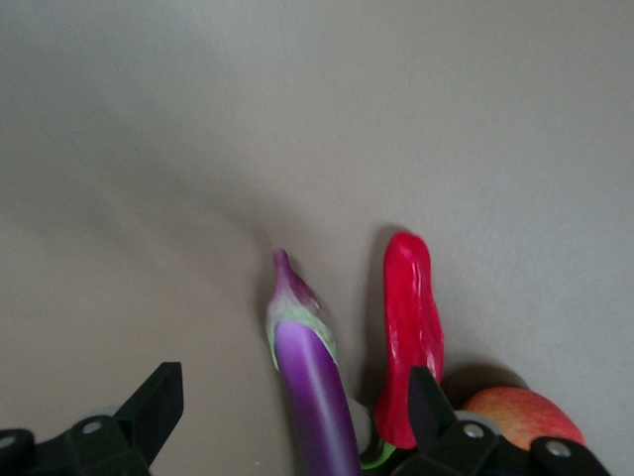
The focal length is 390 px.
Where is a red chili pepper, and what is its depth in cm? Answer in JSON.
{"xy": [412, 322], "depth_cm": 22.1}
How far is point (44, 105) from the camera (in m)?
0.219
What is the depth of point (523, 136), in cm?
22.4
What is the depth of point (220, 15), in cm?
21.0
